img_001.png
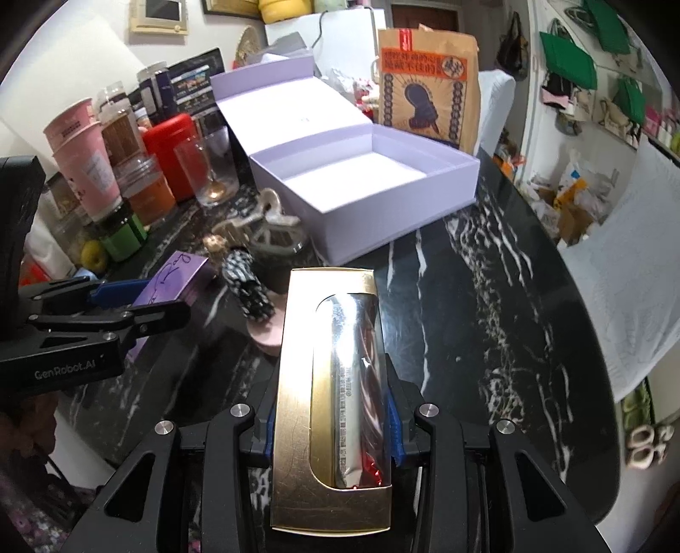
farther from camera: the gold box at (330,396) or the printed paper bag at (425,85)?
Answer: printed paper bag
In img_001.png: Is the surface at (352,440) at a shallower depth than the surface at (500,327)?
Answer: yes
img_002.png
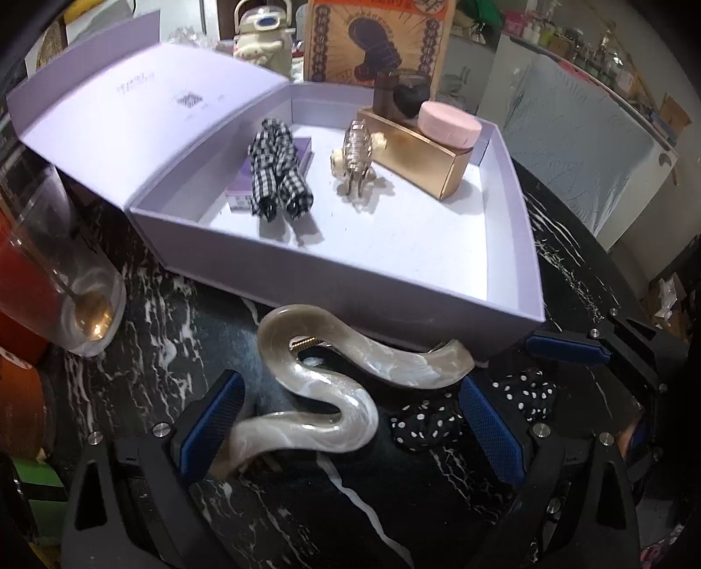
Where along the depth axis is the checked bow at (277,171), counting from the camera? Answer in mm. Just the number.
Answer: 158
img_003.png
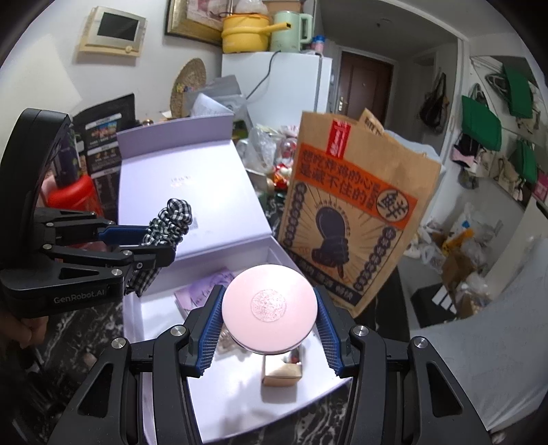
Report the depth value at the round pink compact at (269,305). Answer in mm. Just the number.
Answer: 103
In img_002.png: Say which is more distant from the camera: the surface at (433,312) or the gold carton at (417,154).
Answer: gold carton at (417,154)
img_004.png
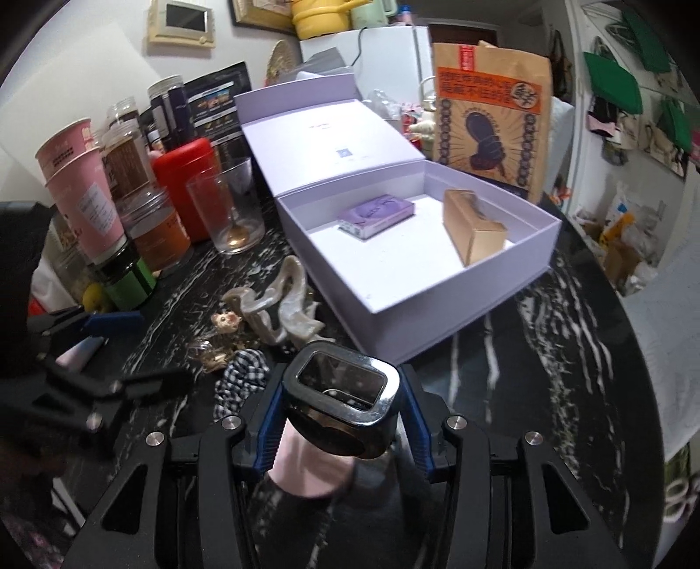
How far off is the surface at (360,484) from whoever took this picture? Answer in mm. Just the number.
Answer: 127
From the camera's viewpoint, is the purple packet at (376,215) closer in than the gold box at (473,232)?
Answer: no
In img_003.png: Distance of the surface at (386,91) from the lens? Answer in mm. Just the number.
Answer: 2553
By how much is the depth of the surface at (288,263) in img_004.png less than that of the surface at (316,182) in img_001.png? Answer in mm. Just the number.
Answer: 147
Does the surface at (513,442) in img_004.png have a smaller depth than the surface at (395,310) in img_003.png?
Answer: yes
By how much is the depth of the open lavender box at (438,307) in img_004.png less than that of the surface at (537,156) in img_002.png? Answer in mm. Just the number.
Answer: 389
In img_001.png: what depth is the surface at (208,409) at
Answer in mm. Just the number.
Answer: 159
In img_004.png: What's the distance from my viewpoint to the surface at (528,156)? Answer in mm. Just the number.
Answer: 236
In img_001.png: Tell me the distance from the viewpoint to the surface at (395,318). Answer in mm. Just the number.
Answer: 195
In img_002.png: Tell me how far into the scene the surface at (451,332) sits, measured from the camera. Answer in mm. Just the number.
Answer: 118
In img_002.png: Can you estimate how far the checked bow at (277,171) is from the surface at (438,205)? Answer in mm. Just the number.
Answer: 127
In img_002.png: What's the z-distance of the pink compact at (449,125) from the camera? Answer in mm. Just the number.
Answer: 151
